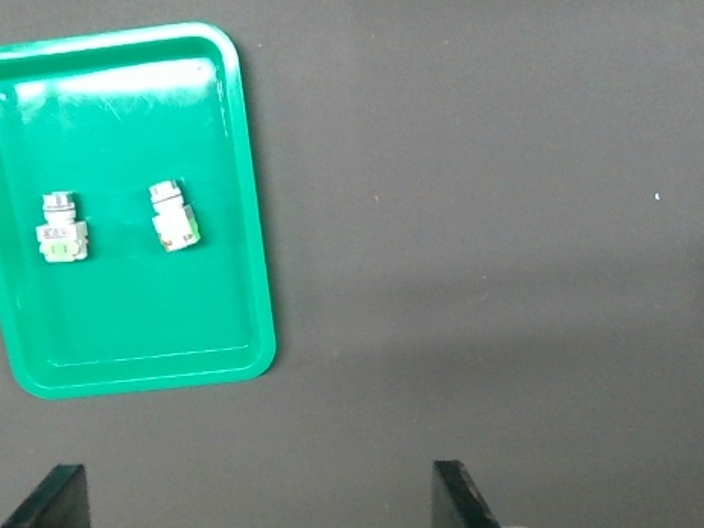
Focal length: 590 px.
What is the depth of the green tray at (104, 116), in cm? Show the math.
True size ≈ 33.2 cm
Opposite edges: (87, 36), (133, 389)
Size in pixels = sqrt((133 - 87)^2 + (389 - 36)^2) = 356 px
Distance from the camera = focal length * true size / size in pixels = 590 * 33.2 / 356 = 55.0 cm
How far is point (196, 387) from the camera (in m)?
0.61
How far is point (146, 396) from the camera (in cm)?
61.8
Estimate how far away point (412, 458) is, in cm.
63.0
